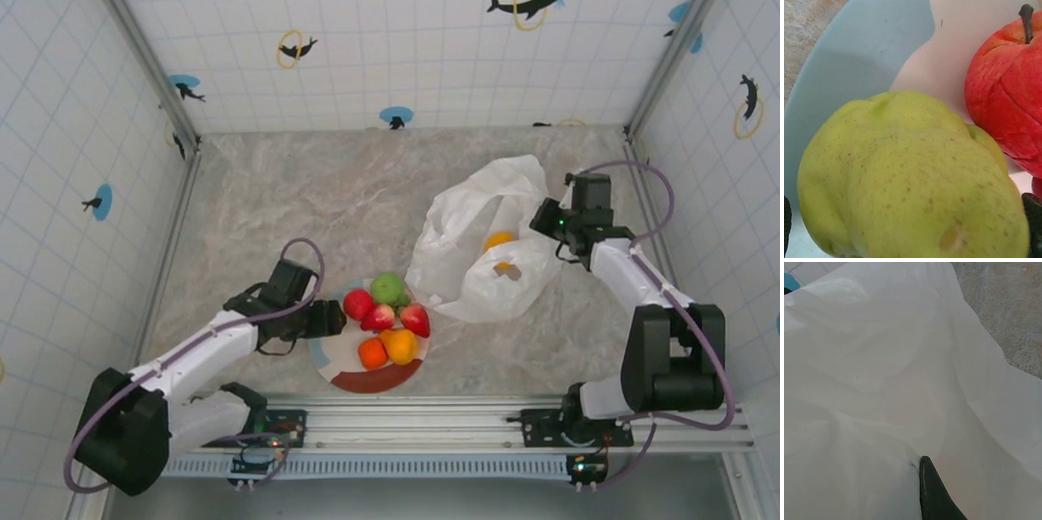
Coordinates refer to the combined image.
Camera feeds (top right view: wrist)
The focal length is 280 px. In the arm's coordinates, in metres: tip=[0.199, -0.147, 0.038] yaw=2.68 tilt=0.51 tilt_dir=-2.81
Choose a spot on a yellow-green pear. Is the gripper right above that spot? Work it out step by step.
Yellow-green pear: pixel (907, 190)
Going straight down, the gripper lands at: (903, 209)
Gap right in the picture ≈ -0.011 m
Gap up in the picture ≈ 0.019 m
Picture right, in the arm's axes = (cos(yaw), sin(yaw)) = (cos(2.68), sin(2.68)) = (-0.895, 0.445)
Picture up, in the arm's axes = (-sin(yaw), cos(yaw)) = (-0.445, -0.895)
Move = gap right × picture right + gap up × picture up = -0.011 × (-0.895, 0.445) + 0.019 × (-0.445, -0.895) = (0.001, -0.022) m
Target = tip + move = (0.199, -0.147) + (0.001, -0.022) = (0.200, -0.169) m
Distance to move = √(0.001² + (-0.022)²) = 0.022 m
Lined up (within 0.02 m)? 0.022 ≥ 0.02, so no
